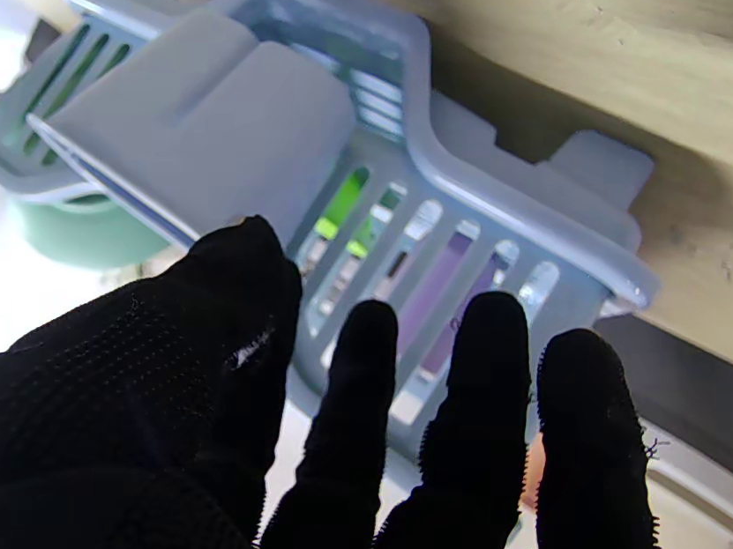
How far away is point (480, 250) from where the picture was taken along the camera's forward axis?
0.787 feet

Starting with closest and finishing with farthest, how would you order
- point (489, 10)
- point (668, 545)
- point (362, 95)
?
1. point (489, 10)
2. point (362, 95)
3. point (668, 545)

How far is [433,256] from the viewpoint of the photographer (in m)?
0.24

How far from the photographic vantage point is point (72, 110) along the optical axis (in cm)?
20.6

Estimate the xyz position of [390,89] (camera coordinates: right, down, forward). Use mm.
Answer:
(12, -104, 279)

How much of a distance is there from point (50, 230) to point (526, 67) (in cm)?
28.9

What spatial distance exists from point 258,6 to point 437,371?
0.23 metres

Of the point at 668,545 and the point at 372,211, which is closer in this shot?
the point at 372,211

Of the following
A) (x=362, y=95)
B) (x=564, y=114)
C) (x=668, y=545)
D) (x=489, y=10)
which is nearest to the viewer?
(x=489, y=10)

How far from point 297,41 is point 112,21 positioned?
12.0 cm

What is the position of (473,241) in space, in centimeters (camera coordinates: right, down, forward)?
(5.0, -1.5, 24.1)

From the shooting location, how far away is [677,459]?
20.30 inches

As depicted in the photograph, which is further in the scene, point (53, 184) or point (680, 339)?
point (680, 339)

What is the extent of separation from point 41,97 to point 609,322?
579 millimetres

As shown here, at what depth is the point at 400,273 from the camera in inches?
9.62

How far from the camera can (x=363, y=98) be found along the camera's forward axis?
30.0cm

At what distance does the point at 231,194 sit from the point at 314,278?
65 mm

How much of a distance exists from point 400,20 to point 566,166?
0.358ft

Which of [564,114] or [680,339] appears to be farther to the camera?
[680,339]

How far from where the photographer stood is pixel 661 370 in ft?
1.77

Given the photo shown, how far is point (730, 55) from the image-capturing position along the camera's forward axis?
0.569ft

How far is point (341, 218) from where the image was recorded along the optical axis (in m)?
0.26

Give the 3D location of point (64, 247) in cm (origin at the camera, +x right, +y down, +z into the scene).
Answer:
(-19.5, -1.8, 29.1)
